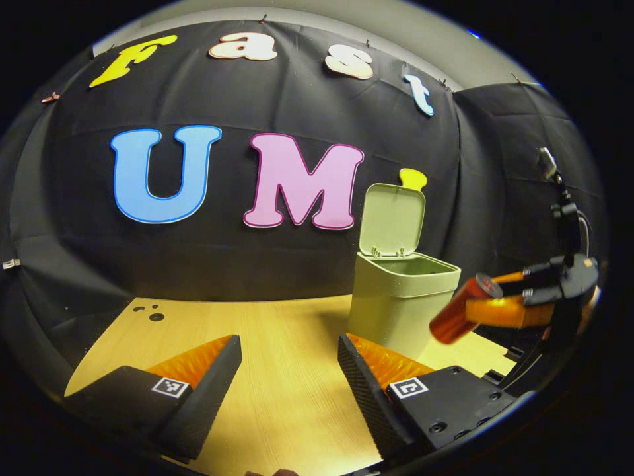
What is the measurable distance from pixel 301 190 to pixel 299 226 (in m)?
0.12

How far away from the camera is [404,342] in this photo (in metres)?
0.39

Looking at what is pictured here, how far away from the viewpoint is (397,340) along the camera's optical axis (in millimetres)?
382

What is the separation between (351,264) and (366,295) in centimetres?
26.4

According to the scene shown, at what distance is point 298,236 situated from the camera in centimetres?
63.1

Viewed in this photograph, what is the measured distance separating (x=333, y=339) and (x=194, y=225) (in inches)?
20.67

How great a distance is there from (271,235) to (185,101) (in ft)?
1.71

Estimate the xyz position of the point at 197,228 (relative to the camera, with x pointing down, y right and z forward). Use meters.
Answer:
(-0.033, -0.325, 0.514)

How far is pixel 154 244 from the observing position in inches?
18.74

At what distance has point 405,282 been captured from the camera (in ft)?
1.16

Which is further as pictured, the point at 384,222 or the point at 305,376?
the point at 384,222

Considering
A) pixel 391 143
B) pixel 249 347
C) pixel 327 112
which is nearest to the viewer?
pixel 249 347

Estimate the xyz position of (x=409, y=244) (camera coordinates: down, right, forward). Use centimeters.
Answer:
(2.1, 27.2, 57.5)

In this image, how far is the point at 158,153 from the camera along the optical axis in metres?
0.39

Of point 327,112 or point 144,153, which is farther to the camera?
point 327,112

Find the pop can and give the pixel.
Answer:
(461, 309)

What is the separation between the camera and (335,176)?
61.4 cm

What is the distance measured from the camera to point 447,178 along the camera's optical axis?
809 mm
